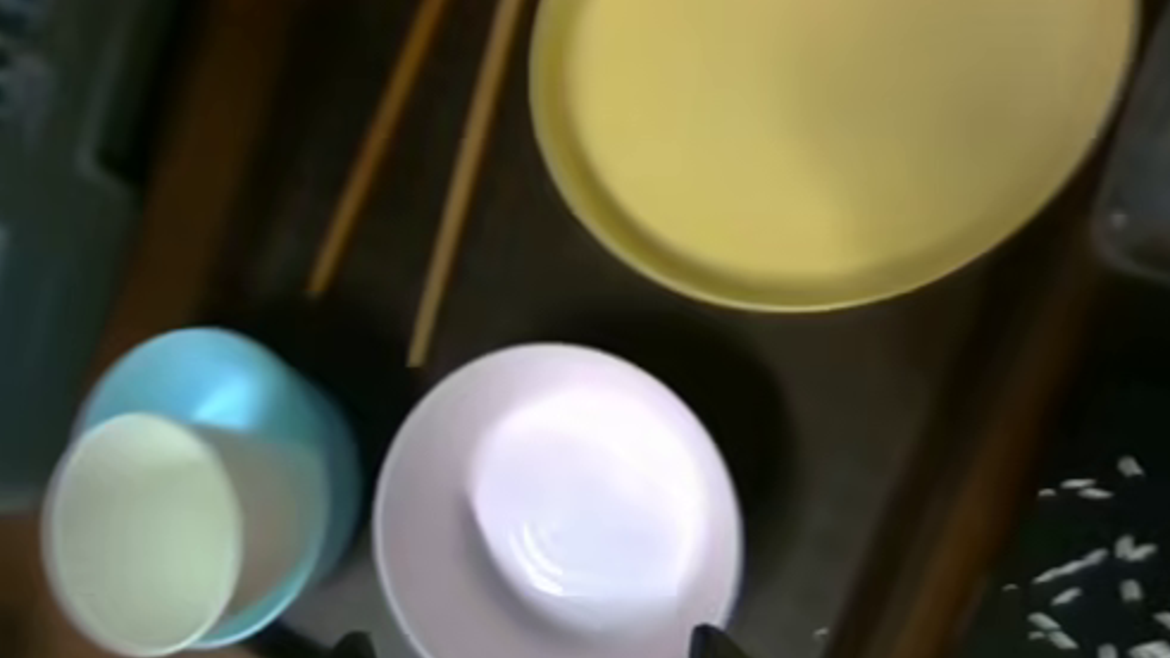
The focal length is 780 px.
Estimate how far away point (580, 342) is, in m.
0.293
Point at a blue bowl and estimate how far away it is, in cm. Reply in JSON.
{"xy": [198, 377], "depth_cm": 31.4}
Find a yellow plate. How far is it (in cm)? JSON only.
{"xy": [806, 137], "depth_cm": 26.9}
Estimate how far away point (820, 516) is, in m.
0.262
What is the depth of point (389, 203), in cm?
32.2
